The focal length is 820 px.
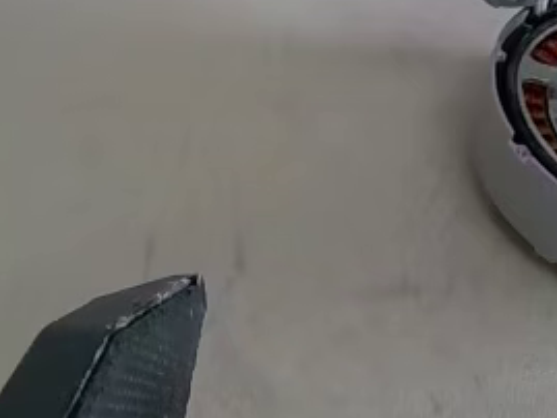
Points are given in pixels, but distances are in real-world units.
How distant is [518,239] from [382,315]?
0.045 meters

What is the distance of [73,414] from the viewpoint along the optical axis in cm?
7.0

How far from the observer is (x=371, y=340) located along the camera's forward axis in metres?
0.186

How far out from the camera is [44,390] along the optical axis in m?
0.073

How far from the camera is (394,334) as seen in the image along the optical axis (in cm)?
18.7

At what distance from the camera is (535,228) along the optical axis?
7.60 inches

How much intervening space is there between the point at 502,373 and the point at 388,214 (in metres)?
0.051

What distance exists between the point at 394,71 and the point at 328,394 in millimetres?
108

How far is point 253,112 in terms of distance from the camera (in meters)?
0.230

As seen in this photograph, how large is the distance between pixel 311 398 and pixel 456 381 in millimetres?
33

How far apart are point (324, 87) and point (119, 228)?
0.073 m

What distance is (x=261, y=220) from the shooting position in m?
0.207

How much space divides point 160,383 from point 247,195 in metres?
0.124

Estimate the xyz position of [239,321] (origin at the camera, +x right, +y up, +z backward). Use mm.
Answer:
(-8, -26, -189)

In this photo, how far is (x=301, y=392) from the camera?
0.583ft

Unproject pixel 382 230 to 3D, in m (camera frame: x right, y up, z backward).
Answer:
(0.026, -0.006, -0.206)

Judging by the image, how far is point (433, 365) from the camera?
0.598 feet

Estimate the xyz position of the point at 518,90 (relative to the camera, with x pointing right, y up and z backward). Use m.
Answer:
(0.062, 0.031, -0.205)
